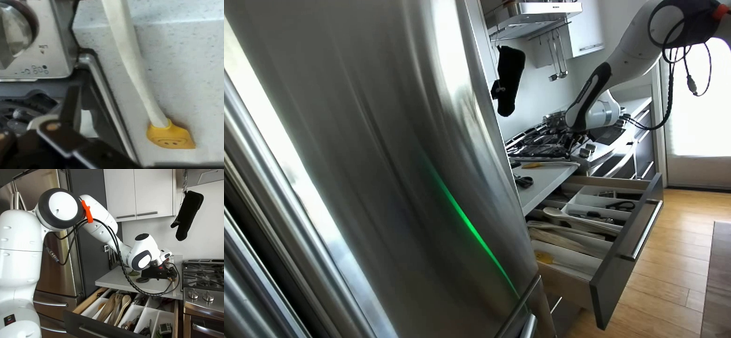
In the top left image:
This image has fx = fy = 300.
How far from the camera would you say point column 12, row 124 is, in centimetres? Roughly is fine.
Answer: Roughly 44 cm
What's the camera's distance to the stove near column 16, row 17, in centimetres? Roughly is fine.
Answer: Roughly 24 cm
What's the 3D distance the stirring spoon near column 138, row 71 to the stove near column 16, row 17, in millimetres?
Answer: Roughly 125 mm
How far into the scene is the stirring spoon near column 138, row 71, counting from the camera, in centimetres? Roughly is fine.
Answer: Roughly 29 cm
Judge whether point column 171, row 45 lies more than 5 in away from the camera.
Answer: Yes
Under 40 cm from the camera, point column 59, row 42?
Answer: Yes
